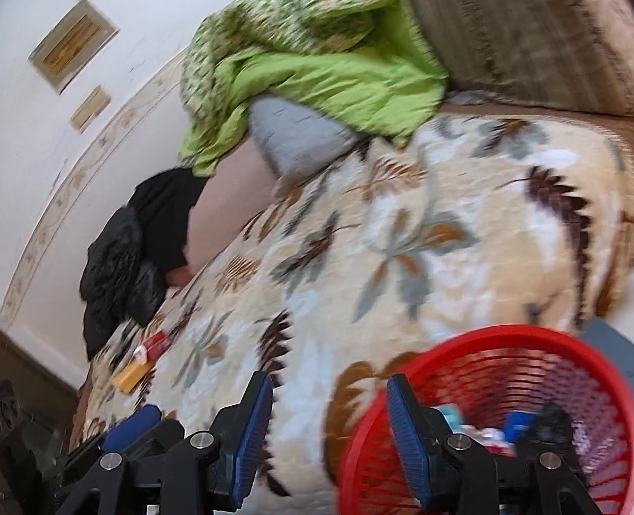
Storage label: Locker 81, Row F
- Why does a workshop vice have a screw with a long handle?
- Turning the long handle gives leverage, so the screw can press the jaws together firmly.
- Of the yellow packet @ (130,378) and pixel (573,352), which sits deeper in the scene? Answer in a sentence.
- I think the yellow packet @ (130,378).
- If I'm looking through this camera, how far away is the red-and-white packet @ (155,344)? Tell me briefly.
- Maybe 59.6 cm.
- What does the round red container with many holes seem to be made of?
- Plastic
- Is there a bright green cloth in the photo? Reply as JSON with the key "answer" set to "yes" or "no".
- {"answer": "yes"}
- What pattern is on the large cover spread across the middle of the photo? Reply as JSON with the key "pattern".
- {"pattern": "leaves"}
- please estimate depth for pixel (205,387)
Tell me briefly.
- Roughly 40.1 cm from the viewpoint.
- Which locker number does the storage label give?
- Locker 81
